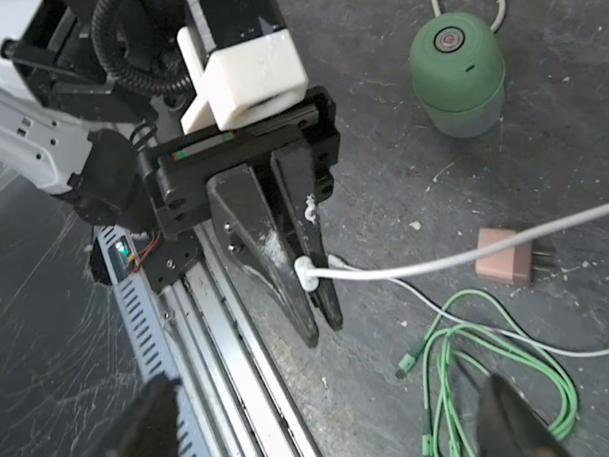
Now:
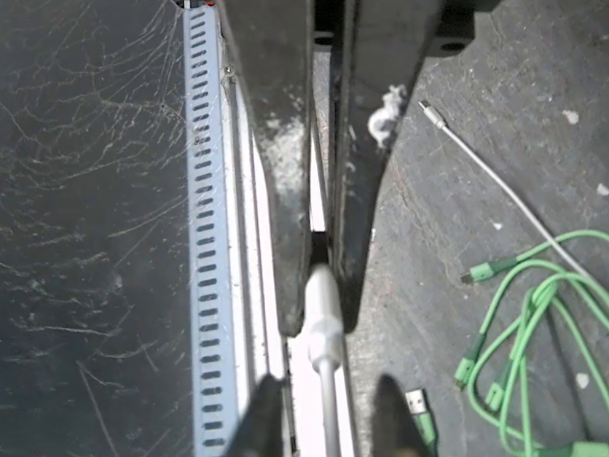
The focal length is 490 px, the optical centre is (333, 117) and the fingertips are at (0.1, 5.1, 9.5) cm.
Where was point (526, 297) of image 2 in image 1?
[440, 362]
